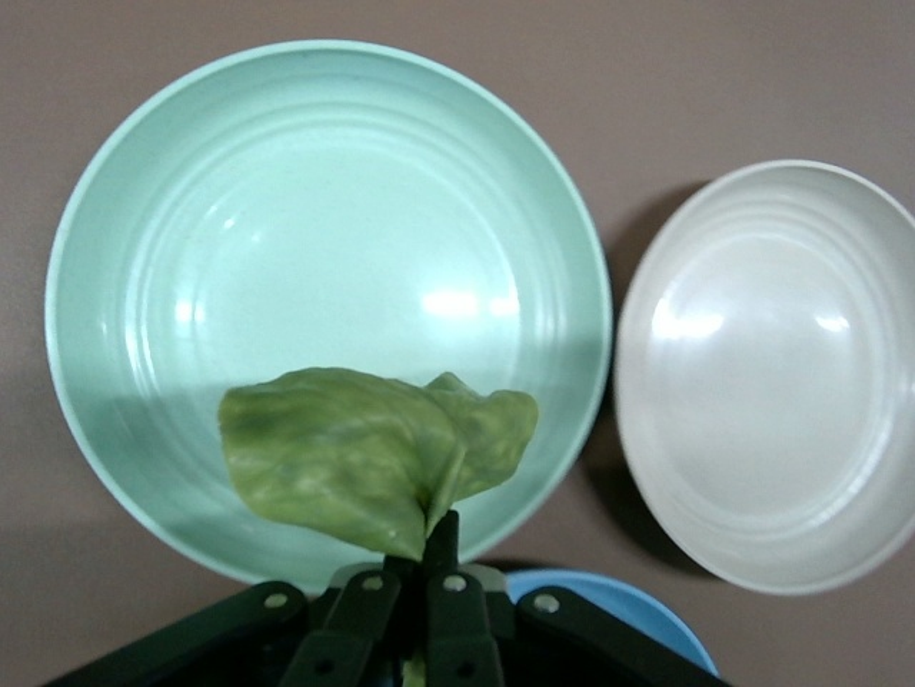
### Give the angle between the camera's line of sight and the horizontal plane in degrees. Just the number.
74

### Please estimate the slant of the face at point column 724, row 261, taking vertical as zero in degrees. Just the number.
86

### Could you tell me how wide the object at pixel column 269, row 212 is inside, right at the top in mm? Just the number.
188

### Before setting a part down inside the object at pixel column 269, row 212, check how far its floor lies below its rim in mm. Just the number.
21

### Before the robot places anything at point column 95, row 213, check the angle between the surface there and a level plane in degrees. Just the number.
58

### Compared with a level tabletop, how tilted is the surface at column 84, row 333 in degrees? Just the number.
57

